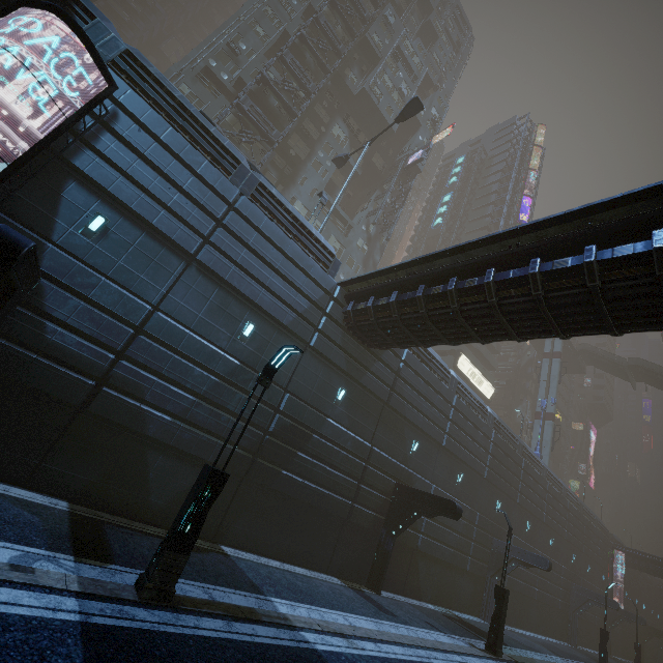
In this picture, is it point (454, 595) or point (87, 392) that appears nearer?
point (87, 392)

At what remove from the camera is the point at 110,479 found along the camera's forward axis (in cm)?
1012

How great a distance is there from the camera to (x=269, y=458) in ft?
43.8

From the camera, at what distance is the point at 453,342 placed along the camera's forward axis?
45.1 feet

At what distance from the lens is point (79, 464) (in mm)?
9688

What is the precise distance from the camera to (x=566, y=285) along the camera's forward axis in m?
9.27

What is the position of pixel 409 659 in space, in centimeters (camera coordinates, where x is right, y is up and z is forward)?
(220, -924, 934)

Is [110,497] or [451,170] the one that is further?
[451,170]

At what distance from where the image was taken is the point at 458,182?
210 feet

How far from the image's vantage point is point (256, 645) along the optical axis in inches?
254

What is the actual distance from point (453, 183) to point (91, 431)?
70755 millimetres

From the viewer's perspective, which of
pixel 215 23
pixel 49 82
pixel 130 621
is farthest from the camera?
pixel 215 23

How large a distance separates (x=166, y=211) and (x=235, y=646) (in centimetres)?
1214

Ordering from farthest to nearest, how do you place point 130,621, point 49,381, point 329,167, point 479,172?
point 479,172 > point 329,167 > point 49,381 > point 130,621

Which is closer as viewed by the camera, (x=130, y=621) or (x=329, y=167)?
(x=130, y=621)

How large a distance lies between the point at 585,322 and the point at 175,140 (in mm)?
15035

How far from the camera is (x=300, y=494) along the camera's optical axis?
1410cm

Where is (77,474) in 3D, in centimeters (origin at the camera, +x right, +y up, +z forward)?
(-740, -417, 964)

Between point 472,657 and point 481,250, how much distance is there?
1517 cm

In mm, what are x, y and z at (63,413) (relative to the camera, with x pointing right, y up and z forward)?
(-7731, -2378, 9570)

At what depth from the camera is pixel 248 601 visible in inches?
327

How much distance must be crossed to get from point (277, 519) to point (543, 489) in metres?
28.4

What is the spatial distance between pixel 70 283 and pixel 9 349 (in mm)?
2302
